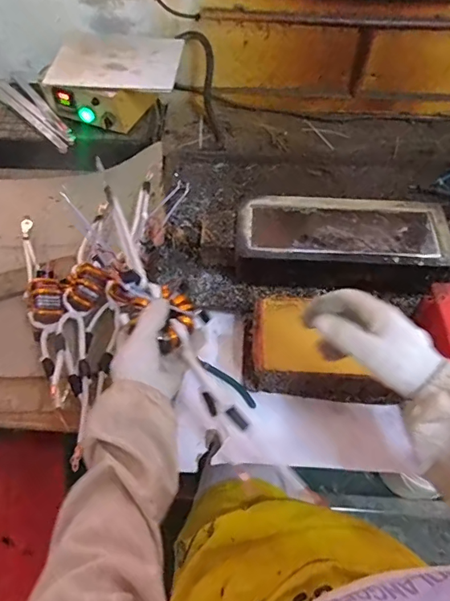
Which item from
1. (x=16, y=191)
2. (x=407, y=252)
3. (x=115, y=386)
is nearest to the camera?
(x=115, y=386)

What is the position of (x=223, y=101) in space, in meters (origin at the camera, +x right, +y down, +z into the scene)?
(-0.003, -0.468, 1.067)

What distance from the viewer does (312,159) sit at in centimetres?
97.4

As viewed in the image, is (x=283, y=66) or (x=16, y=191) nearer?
(x=16, y=191)

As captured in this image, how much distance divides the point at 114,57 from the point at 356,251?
644mm

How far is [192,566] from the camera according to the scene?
556 millimetres

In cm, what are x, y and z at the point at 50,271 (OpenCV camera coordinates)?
(-29.0, -4.9, 75.2)

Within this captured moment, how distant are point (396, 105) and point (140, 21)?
61.1 cm

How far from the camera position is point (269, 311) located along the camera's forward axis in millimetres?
662

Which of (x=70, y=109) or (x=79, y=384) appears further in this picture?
(x=70, y=109)

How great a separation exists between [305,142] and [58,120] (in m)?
0.54

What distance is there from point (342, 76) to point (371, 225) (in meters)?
0.49

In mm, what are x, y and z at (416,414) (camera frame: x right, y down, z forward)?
(172, 103, 407)

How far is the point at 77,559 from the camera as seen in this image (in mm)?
325

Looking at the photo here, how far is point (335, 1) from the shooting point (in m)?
0.95

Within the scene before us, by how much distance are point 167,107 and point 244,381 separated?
2.413ft

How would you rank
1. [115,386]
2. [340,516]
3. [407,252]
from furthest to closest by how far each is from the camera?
[407,252] > [340,516] > [115,386]

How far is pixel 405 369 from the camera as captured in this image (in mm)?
413

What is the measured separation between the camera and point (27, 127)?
3.139 feet

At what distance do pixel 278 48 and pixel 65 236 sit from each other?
636 mm

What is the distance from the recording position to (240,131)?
103.8 cm

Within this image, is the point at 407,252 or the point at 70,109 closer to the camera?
the point at 407,252

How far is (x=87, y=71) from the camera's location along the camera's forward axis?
90.7cm
